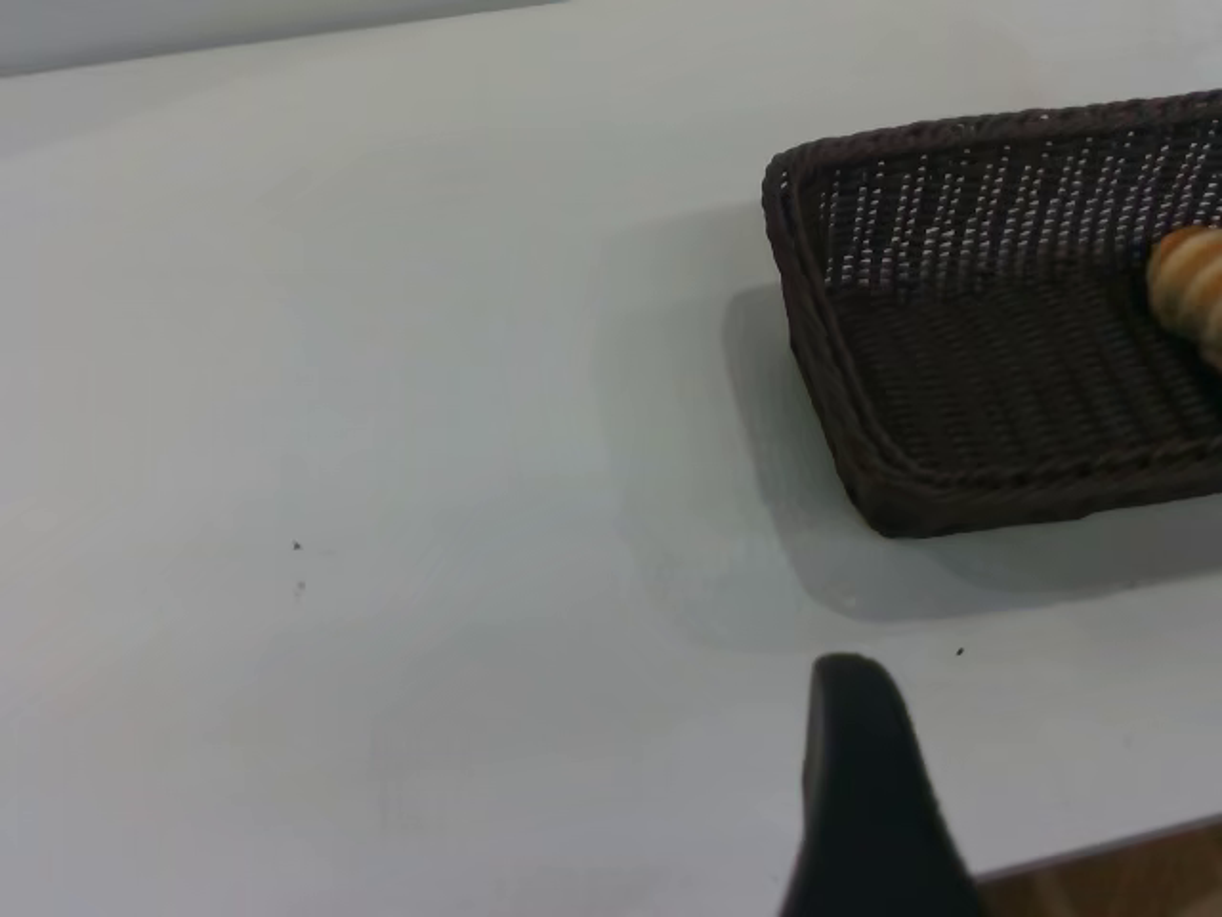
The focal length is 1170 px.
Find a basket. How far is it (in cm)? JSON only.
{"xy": [999, 383], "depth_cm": 56.5}
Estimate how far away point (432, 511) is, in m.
0.539
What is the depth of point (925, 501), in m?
0.435
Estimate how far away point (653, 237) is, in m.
0.637
